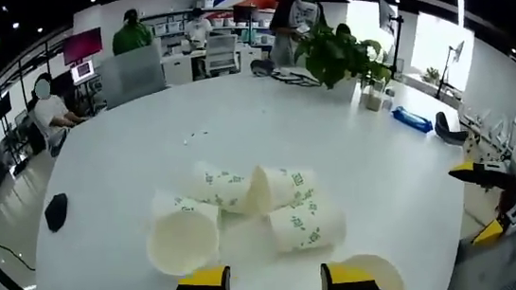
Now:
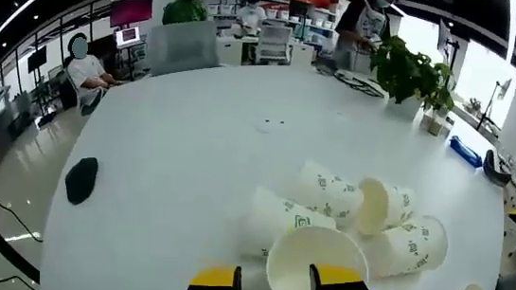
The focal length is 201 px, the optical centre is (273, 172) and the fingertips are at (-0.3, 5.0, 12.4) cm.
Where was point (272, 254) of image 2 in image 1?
[150, 239]
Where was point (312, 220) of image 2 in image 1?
[196, 209]
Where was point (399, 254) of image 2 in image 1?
[281, 230]
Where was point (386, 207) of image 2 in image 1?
[268, 189]
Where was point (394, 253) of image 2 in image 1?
[276, 230]
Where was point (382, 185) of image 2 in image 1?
[263, 170]
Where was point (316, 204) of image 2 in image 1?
[208, 197]
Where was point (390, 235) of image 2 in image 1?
[274, 214]
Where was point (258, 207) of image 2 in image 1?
[155, 206]
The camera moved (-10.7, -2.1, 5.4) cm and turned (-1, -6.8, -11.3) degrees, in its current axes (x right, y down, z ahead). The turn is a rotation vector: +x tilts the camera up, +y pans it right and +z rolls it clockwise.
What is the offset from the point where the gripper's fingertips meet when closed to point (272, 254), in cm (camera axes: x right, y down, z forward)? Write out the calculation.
In image 1: (150, 239)
Lens distortion: too large to triangulate
Estimated depth ≈ 12.9 cm
Right of the camera ≈ -0.1 cm
Down from the camera ≈ 5.6 cm
Offset = (right, down, depth) − fingertips = (-0.1, 5.6, 12.9) − (-0.3, 5.0, 12.4) = (0.2, 0.6, 0.5) cm
Would the fingertips close on that exact spot? yes
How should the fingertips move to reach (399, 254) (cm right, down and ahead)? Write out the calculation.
In image 1: (281, 230)
Lens distortion: too large to triangulate
Estimated depth ≈ 16.5 cm
Right of the camera ≈ 13.0 cm
Down from the camera ≈ 8.5 cm
Offset = (right, down, depth) − fingertips = (13.0, 8.5, 16.5) − (-0.3, 5.0, 12.4) = (13.3, 3.5, 4.1) cm
Would the fingertips close on that exact spot? no
